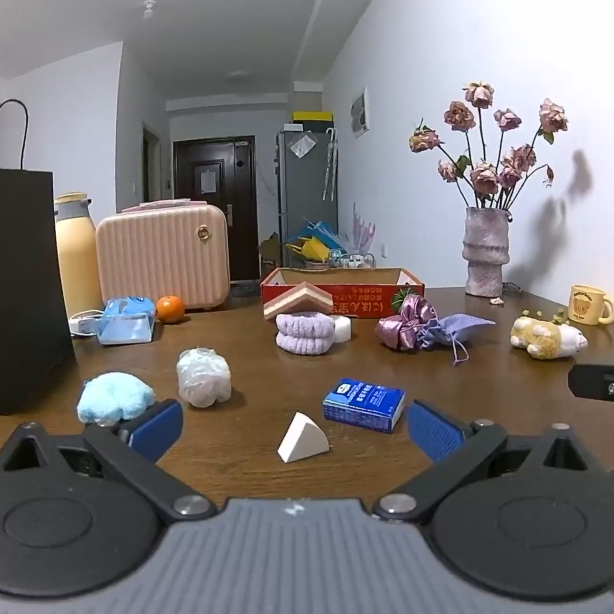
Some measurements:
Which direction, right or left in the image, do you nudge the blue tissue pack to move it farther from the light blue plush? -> right
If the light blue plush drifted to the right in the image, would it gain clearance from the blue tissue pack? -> no
